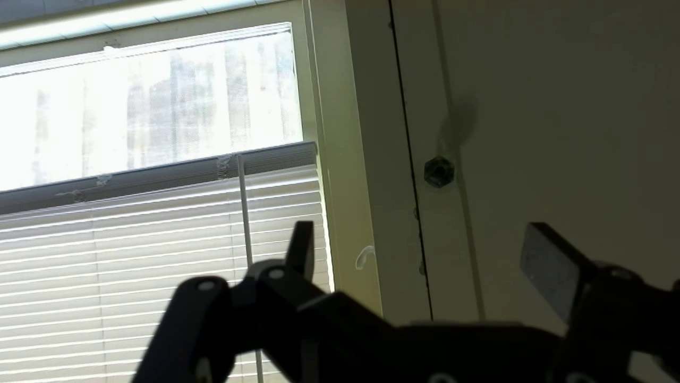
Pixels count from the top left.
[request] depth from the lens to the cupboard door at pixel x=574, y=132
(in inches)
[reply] 14.9
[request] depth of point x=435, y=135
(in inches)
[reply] 15.1
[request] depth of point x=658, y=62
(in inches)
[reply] 14.9
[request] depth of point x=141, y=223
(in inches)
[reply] 29.2
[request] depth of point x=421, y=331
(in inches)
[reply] 3.5
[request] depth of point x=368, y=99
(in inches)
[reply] 15.3
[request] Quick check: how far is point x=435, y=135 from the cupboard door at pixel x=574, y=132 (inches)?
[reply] 5.2
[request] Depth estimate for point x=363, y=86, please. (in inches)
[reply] 15.4
